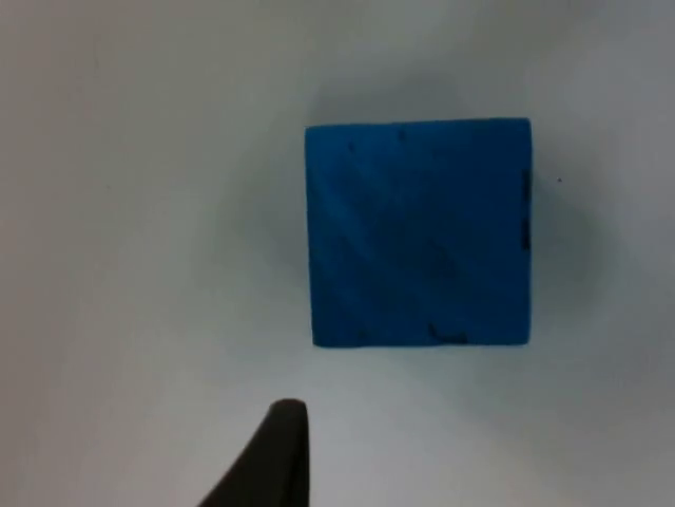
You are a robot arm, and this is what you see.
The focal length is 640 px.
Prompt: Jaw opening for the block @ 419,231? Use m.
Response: 0.050 meters

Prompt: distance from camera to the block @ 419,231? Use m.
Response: 0.145 meters

